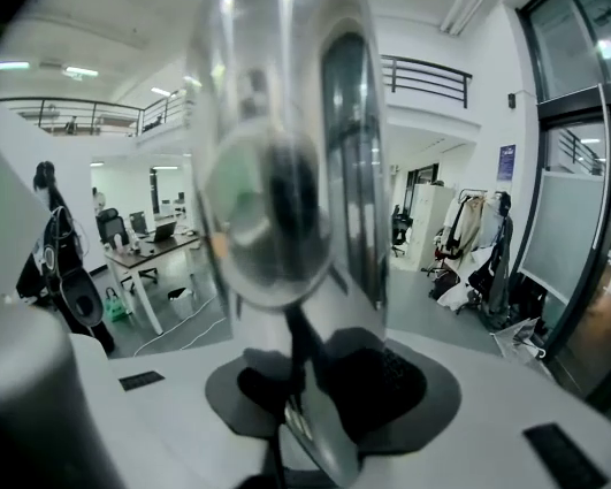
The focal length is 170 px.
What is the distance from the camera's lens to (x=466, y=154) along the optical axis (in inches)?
76.65

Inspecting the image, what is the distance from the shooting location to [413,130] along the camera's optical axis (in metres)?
2.150

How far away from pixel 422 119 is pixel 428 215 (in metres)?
1.749

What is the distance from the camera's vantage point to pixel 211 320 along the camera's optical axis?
1832 millimetres

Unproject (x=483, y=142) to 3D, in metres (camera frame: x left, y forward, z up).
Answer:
(-2.535, 1.504, 1.535)

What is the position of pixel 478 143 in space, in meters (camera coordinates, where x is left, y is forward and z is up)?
(-2.568, 1.633, 1.587)

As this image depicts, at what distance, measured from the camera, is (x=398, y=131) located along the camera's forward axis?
2223 millimetres

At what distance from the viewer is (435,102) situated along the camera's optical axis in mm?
2045

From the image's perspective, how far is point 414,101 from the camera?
7.073 ft

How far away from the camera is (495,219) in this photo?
1305 millimetres

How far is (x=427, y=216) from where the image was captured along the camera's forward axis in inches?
109.40

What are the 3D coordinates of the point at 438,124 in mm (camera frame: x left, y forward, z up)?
(-2077, 1956, 1969)

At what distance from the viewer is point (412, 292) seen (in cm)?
247.4

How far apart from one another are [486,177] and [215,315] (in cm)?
401.1
